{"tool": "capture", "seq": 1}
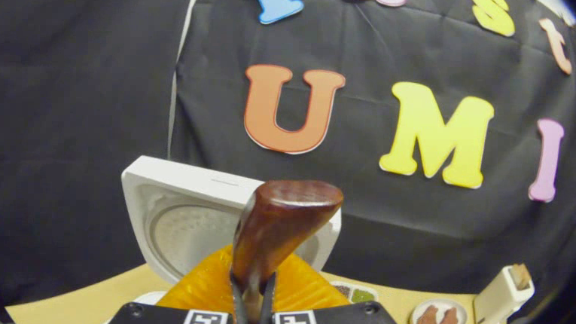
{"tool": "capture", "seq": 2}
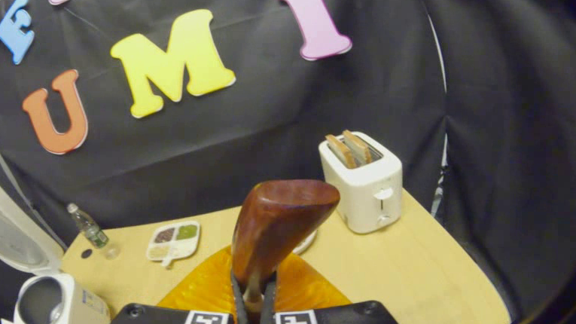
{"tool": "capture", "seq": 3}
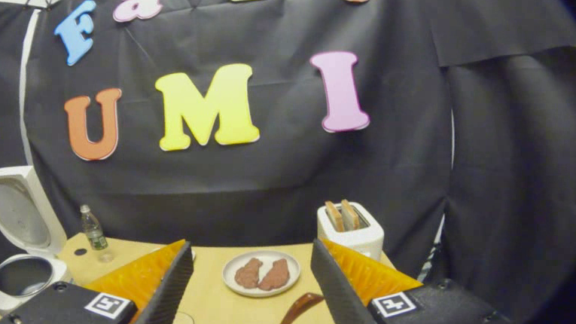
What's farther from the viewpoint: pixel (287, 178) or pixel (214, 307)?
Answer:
pixel (287, 178)
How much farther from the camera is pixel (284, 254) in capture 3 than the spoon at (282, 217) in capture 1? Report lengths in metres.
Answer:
0.557
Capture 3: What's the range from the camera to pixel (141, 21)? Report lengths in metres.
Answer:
0.698
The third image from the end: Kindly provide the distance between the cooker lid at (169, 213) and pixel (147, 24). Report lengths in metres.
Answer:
0.765
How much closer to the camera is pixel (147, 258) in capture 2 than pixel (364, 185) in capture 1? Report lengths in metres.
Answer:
0.181
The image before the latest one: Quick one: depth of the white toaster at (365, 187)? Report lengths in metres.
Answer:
0.419
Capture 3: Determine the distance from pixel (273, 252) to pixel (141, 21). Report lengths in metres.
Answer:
1.110
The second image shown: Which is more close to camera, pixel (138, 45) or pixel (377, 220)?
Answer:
pixel (377, 220)
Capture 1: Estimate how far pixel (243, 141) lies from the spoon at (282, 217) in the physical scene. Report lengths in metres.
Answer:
0.747
